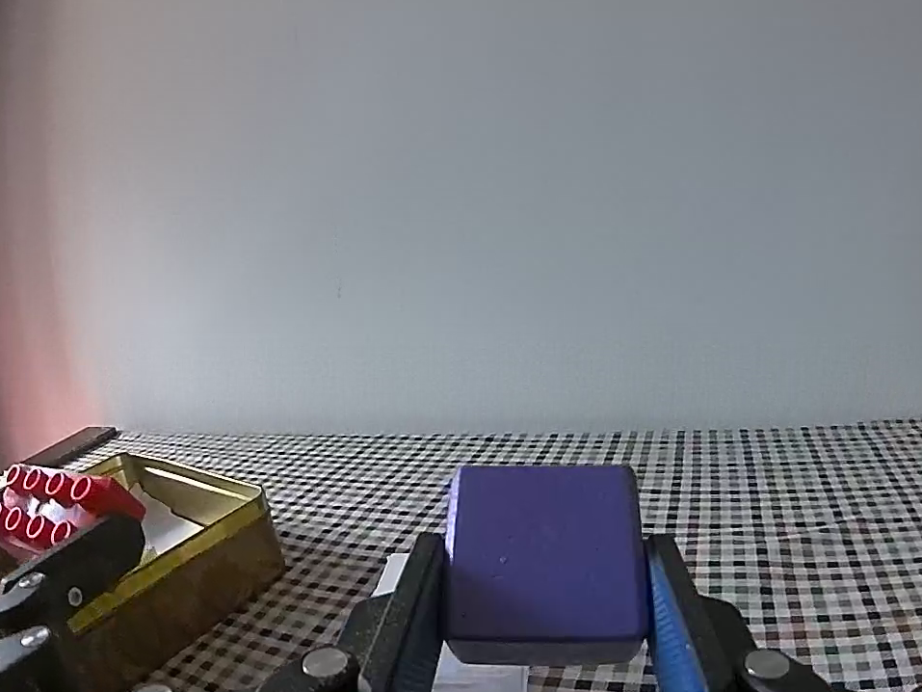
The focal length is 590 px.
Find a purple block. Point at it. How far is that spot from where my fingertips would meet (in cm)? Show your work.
Where the fingertips would meet: at (544, 558), depth: about 12.9 cm
Purple block: at (546, 561), depth: about 10.8 cm
Forward = object depth - fingertip depth = 10.8 - 12.9 = -2.1 cm
Right of the fingertips: about 0.0 cm
Down from the fingertips: about -0.6 cm
Total distance = sqrt(forward^2 + right^2 + down^2) = sqrt((-2.1)^2 + 0.0^2 + (-0.6)^2) = 2.2 cm
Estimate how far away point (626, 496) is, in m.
0.115
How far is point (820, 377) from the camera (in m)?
0.478
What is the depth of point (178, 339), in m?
0.600
